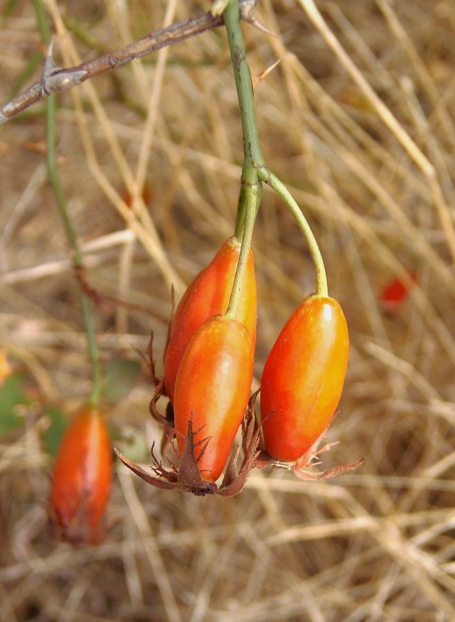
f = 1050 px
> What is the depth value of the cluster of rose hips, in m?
0.133 m
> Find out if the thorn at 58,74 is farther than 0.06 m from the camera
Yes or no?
yes
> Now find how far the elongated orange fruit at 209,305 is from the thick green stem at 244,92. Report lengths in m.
0.029 m
